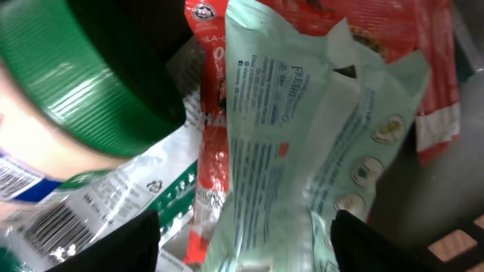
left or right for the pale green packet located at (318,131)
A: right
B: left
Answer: A: right
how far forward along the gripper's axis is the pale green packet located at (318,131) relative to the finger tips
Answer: 1.3 cm
